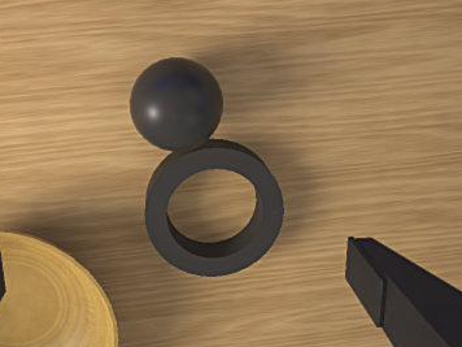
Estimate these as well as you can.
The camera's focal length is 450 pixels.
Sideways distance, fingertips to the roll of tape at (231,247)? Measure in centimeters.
Laterally, the roll of tape at (231,247) lies away from the gripper tips by 5.0cm to the right.

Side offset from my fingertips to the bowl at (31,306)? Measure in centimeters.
The horizontal offset in the image from the tool tip to the bowl at (31,306) is 11.9cm to the left.

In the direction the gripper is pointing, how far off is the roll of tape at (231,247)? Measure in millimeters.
The approach depth from the fingertips to the roll of tape at (231,247) is about 227mm.

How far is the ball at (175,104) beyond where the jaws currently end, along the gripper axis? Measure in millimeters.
To be level with the ball at (175,104), the gripper must still advance 175mm.

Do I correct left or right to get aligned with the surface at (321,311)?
Measured against the claw, the surface at (321,311) lies right.

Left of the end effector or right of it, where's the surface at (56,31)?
Measured against the claw, the surface at (56,31) lies left.

